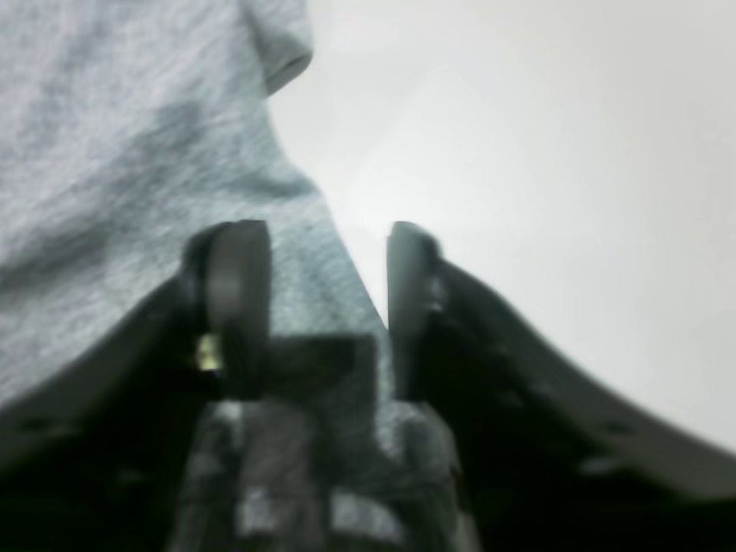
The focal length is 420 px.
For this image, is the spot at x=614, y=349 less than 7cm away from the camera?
no
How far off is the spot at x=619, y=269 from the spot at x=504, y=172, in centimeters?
4.1cm
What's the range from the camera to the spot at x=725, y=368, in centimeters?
11.6cm
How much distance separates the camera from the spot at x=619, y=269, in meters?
0.118m
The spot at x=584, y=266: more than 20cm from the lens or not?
no
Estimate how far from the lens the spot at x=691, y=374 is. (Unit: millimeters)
115mm
